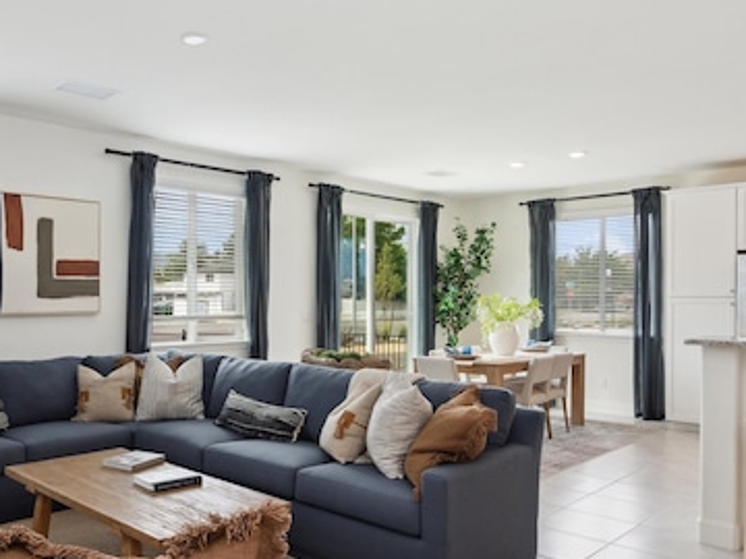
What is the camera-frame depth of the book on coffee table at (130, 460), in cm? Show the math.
Edges: (103, 461), (165, 461)
True size across the line of sight ≈ 30.1 cm
Apparent size = 165 − 103 = 62 px
Focal length ≈ 700 px
Depth = focal length × true size ÷ apparent size = 700 × 30.1 ÷ 62 = 339.8 cm
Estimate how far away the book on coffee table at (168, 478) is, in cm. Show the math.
Edges: (133, 485), (201, 473)
True size across the line of sight ≈ 30.7 cm
Apparent size = √((201 − 133)² + (485 − 473)²) = 69 px
Depth = focal length × true size ÷ apparent size = 700 × 30.7 ÷ 69 = 311.4 cm
